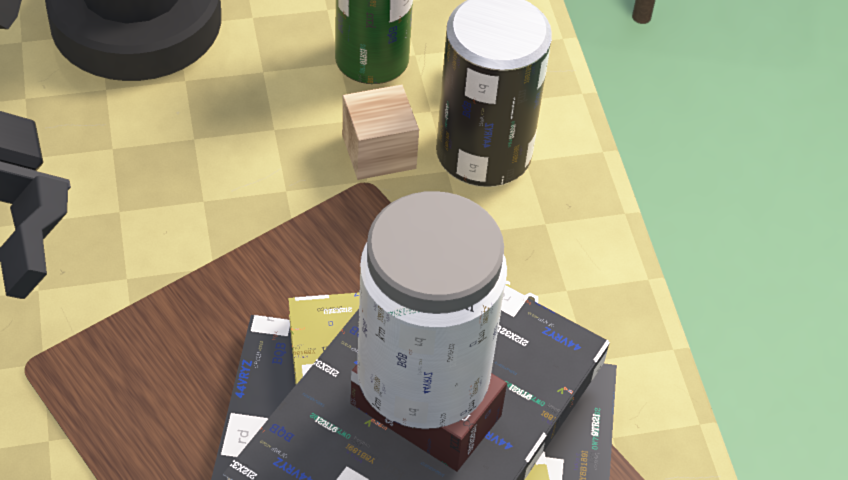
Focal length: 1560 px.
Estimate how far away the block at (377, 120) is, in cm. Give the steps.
Actual size ~ 5.6 cm
Endpoints: (372, 90), (388, 173)
Size in pixels = sqrt((388 - 372)**2 + (173 - 90)**2) = 85 px
Depth = focal length * actual size / size in pixels = 1560 * 5.6 / 85 = 102.8 cm
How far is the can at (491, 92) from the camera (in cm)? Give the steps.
Actual size ~ 6.5 cm
Endpoints: (441, 88), (541, 97)
Size in pixels = sqrt((541 - 441)**2 + (97 - 88)**2) = 100 px
Depth = focal length * actual size / size in pixels = 1560 * 6.5 / 100 = 101.4 cm
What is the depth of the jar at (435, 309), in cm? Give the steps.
Actual size ~ 7.0 cm
Endpoints: (359, 307), (500, 311)
Size in pixels = sqrt((500 - 359)**2 + (311 - 307)**2) = 141 px
Depth = focal length * actual size / size in pixels = 1560 * 7.0 / 141 = 77.4 cm
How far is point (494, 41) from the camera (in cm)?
96.3
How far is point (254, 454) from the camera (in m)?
0.853
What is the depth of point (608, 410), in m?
0.930
